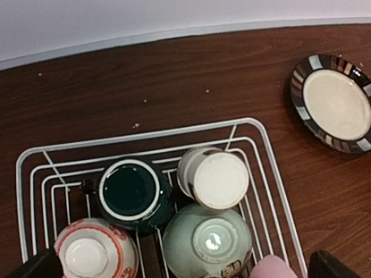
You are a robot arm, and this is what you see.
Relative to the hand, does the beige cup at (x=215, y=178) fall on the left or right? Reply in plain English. I'm going with right.
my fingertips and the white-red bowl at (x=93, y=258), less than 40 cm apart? yes
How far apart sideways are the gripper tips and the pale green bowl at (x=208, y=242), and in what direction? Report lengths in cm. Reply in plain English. About 2.8 cm to the right.
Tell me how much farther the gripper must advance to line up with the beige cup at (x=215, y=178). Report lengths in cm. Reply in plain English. Around 20.5 cm forward.
